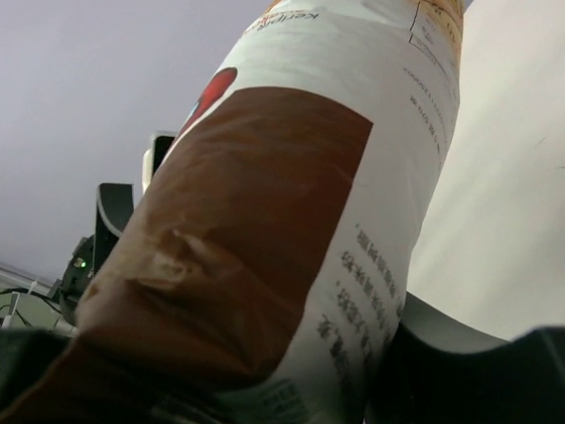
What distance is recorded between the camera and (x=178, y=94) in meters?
0.675

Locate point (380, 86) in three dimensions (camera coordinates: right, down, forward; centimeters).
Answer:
(2.4, -3.0, 9.4)

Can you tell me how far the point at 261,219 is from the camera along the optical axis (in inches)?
2.72

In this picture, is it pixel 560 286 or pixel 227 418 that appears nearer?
pixel 227 418

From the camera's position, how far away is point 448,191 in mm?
483

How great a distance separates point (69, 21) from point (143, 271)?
2.282 feet

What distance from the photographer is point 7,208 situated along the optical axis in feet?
2.262

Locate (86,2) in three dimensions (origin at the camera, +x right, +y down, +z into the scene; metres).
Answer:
(-0.299, -0.319, 0.606)

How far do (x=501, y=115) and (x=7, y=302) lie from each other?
0.869 m

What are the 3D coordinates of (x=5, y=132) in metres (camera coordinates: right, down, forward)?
(-0.445, -0.128, 0.648)

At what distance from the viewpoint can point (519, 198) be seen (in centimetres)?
38.7

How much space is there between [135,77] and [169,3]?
128 millimetres

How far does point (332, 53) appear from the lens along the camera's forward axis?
95mm

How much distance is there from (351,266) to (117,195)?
22.6 cm

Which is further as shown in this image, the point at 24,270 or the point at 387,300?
the point at 24,270

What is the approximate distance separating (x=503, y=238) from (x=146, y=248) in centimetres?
39.8

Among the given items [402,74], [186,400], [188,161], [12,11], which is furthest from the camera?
[12,11]

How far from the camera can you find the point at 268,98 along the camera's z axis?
0.085 metres

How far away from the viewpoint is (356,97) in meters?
0.088

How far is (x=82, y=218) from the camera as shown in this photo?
71.9 cm

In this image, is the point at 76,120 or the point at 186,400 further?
the point at 76,120

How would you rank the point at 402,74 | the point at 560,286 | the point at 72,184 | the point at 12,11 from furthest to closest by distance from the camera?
the point at 72,184
the point at 12,11
the point at 560,286
the point at 402,74
